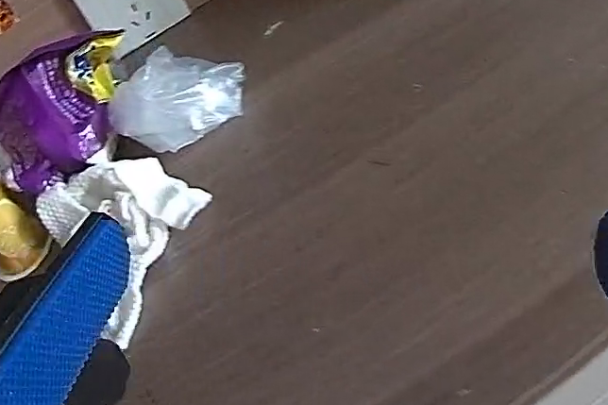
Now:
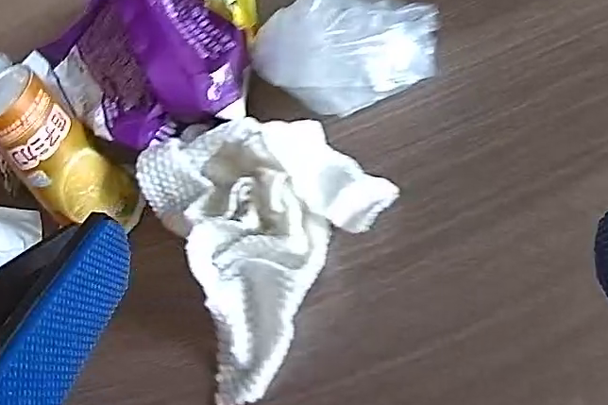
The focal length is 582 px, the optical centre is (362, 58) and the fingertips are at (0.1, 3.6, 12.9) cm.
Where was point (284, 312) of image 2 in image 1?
[137, 289]
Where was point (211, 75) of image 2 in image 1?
[79, 134]
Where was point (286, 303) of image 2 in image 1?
[134, 279]
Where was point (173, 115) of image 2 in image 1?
[57, 166]
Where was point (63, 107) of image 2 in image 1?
out of view
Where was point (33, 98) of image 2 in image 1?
out of view
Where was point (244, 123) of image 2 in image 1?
[104, 164]
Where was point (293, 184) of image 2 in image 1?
[136, 199]
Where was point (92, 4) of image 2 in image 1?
out of view
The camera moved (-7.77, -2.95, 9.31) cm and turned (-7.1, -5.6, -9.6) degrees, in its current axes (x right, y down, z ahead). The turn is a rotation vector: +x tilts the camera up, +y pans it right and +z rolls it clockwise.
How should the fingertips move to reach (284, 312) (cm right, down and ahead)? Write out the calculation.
Match in image 1: (137, 289)
Lens distortion: large, but it has little effect on this depth
Without the rotation = (137, 289) rotated by (7.1, 5.6, 9.6) degrees = (180, 170)
Parallax in y = 170 - 312 = -142 px
Pixels from centre = 170 - 58 = 112 px
Depth = (focal length * move down - pixels from centre * move ahead) / parallax = (582 * (-2.95) - 112 * 9.31) / (-142) = (-1716.9 - 1042.72) / (-142) = -2759.62 / (-142) = 19.4 cm
Right of the camera: about -2.8 cm
Down from the camera: about 9.2 cm
Offset = (right, down, depth) - fingertips = (-2.8, 9.2, 19.4) - (0.1, 3.6, 12.9) = (-2.9, 5.6, 6.5) cm
Between the fingers? no
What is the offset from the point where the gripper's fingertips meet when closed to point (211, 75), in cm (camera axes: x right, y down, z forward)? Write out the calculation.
Match in image 1: (79, 134)
Lens distortion: too large to triangulate
Depth by eye: about 25.0 cm
Right of the camera: about -6.7 cm
Down from the camera: about 0.8 cm
Offset = (right, down, depth) - fingertips = (-6.7, 0.8, 25.0) - (0.1, 3.6, 12.9) = (-6.8, -2.8, 12.1) cm
Between the fingers? no
